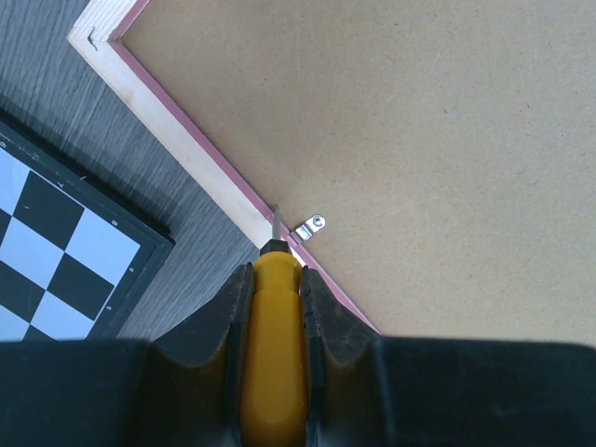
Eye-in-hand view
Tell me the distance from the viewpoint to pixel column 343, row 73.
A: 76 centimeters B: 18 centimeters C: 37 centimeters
B

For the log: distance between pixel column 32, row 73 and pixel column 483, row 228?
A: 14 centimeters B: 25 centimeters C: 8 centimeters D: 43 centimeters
B

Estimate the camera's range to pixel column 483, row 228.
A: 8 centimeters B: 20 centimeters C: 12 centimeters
B

